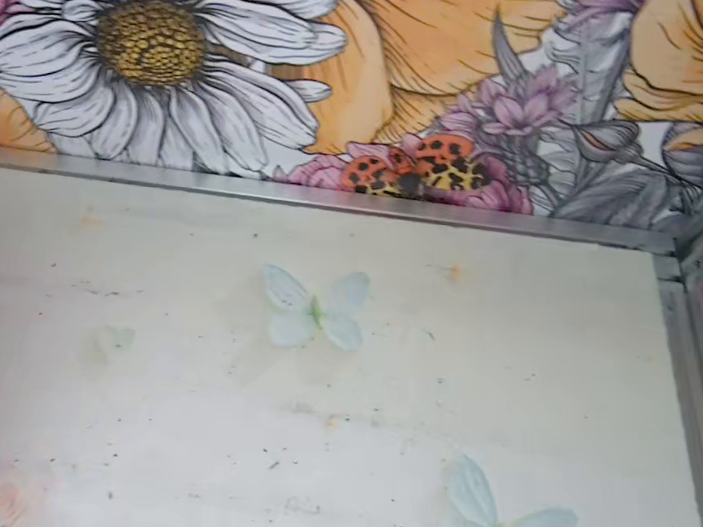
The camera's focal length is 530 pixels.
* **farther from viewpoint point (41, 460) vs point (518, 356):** point (518, 356)
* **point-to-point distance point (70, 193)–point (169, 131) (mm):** 120
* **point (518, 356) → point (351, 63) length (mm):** 286
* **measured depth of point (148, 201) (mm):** 549
